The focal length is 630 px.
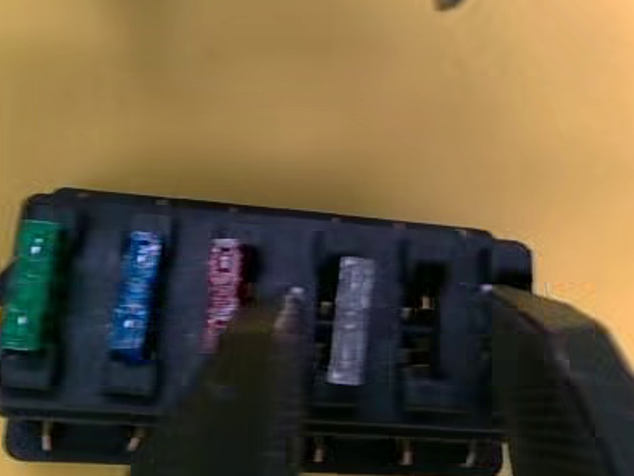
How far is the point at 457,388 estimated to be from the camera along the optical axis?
0.11 m

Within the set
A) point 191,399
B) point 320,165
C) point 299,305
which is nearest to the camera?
point 191,399

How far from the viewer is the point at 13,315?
103 mm

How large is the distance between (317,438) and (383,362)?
1.8 cm

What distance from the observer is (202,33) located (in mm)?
145

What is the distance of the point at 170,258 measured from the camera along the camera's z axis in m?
0.11

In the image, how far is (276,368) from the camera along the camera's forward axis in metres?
0.07

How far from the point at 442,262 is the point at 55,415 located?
0.07 meters

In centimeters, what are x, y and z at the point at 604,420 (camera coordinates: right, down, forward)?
(2.9, 1.9, 6.3)

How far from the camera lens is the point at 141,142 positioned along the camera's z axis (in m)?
0.13

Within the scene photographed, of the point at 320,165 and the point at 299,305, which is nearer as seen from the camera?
the point at 299,305

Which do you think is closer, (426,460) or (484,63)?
(426,460)

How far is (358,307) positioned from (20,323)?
0.05 metres

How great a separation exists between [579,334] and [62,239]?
0.265 ft

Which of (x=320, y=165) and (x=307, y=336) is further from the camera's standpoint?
(x=320, y=165)

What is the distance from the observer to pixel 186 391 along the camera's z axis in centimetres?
6.8

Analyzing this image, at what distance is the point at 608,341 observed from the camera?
73mm

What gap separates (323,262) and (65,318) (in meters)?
0.04

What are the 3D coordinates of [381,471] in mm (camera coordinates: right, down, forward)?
(11, 41, 110)

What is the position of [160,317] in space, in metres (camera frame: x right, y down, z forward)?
(-0.026, 0.013, 0.107)

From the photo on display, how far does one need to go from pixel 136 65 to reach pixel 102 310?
0.194 ft

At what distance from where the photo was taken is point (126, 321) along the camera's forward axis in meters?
0.10

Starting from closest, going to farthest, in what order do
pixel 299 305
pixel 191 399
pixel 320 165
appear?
pixel 191 399 → pixel 299 305 → pixel 320 165
